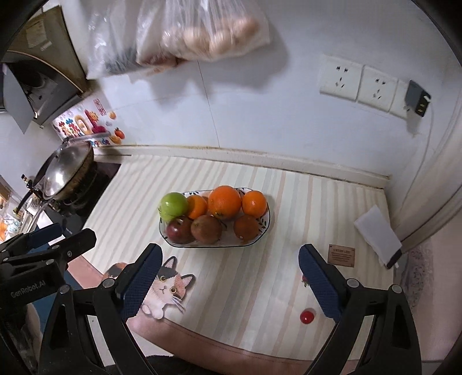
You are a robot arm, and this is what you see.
- Counting the brown card at (x=340, y=255) and the large orange at (x=225, y=201), how many lie further left in the image than the large orange at (x=225, y=201): none or one?
= none
- If someone looks at this photo as it is, which side, right or left, should they search for the brown card at (x=340, y=255)?
= right
